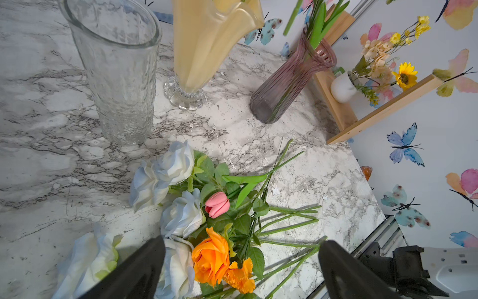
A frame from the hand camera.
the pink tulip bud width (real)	3.9 cm
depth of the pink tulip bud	26.6 cm
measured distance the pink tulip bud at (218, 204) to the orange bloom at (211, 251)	6.3 cm
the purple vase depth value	40.8 cm
